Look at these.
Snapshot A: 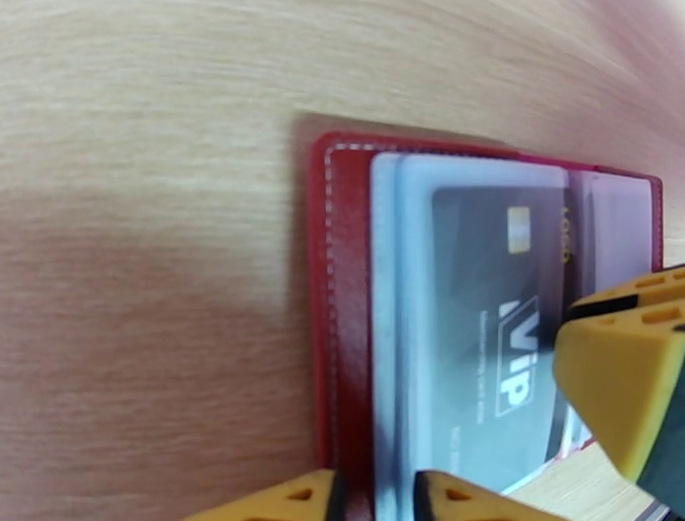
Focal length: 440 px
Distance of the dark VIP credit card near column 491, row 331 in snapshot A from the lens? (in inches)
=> 4 in.
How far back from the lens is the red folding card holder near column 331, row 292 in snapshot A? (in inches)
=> 3 in.
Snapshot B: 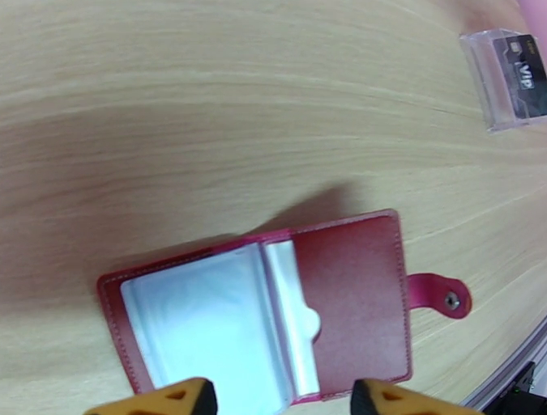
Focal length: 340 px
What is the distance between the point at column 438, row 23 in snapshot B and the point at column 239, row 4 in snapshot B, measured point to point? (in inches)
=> 8 in.
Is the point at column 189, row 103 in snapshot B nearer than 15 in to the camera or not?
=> Yes.
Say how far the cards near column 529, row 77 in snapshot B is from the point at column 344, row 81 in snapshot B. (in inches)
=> 9 in.
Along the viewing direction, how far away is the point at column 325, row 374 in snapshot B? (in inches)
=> 7 in.
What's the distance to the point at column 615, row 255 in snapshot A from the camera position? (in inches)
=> 5 in.
